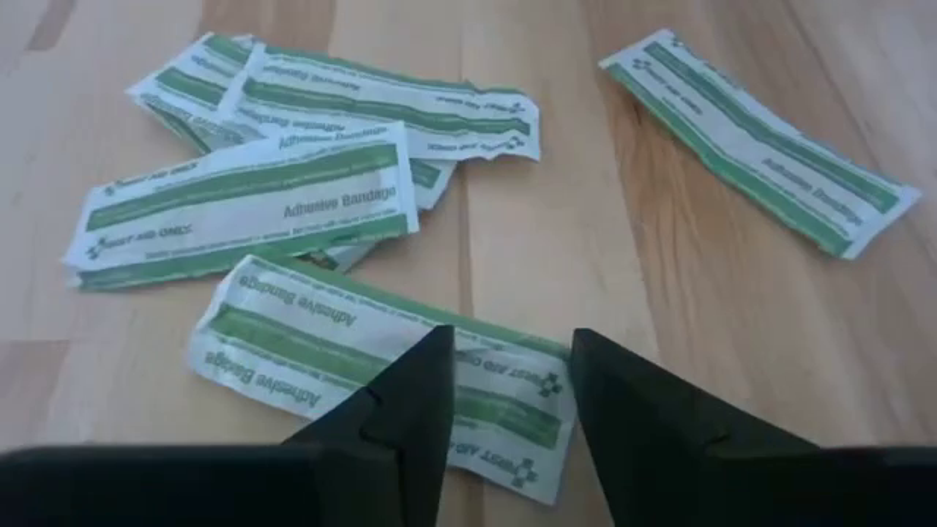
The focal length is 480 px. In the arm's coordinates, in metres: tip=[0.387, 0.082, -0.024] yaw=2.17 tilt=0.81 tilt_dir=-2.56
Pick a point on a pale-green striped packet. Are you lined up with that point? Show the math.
Pale-green striped packet: at (838, 202)
Where the gripper would land if lowered vertically: (514, 348)
Offset right in the image: about 0.089 m
Offset up in the image: about 0.041 m
Image right, in the arm's axes = (cos(yaw), sin(yaw)) = (cos(2.17), sin(2.17)) = (-0.564, 0.826)
Image up, in the arm's axes = (-sin(yaw), cos(yaw)) = (-0.826, -0.564)
Move = offset right * image right + offset up * image up = 0.089 * (-0.564, 0.826) + 0.041 * (-0.826, -0.564) = (-0.084, 0.050) m
Target = tip + move = (0.387, 0.082) + (-0.084, 0.050) = (0.303, 0.132) m
Distance to move = sqrt((-0.084)^2 + 0.050^2) = 0.098 m
Lined up (within 0.02 m)? 0.098 >= 0.02, so no
